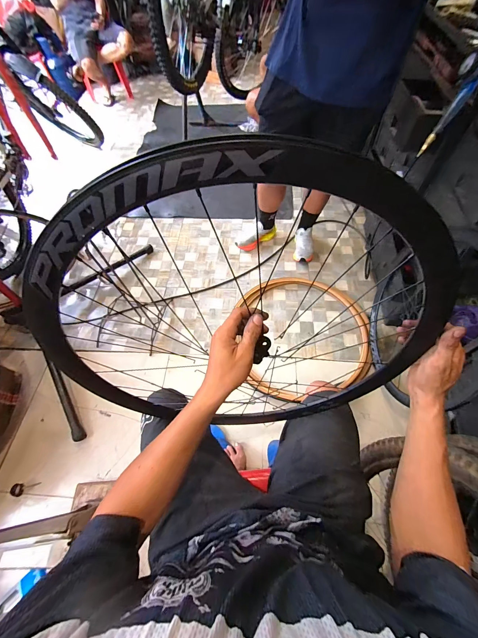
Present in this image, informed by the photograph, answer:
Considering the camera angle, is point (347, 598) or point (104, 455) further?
point (104, 455)

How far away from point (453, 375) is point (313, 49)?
36.76 inches

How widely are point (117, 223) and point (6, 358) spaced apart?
970mm

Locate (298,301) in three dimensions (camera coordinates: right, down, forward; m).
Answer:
(0.311, -0.094, 1.395)

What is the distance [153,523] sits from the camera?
372 millimetres

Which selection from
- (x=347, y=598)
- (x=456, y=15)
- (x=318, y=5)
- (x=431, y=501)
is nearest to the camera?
(x=347, y=598)

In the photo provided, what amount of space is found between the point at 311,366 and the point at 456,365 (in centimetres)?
83.2

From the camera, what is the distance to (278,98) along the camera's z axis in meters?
0.941

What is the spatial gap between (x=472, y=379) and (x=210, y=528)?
29.83 inches

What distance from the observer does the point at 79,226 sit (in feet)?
0.891

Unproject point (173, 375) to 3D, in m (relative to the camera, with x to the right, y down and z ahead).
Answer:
(-0.302, 0.260, 1.254)

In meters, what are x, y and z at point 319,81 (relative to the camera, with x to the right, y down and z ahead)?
(0.238, -0.705, 0.788)

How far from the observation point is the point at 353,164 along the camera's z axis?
245mm

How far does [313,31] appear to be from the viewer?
2.443 feet

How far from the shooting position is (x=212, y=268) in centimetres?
156.0

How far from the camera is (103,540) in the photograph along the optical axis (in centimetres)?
29.6

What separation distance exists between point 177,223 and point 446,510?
73.19 inches

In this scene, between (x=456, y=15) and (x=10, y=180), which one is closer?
(x=456, y=15)

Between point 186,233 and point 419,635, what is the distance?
5.715 ft

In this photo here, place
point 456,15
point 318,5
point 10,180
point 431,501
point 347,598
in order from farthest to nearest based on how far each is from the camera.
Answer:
1. point 10,180
2. point 456,15
3. point 318,5
4. point 431,501
5. point 347,598

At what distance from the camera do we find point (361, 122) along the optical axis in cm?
92.8

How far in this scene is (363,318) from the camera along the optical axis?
1.328 meters

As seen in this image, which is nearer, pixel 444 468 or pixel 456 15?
pixel 444 468
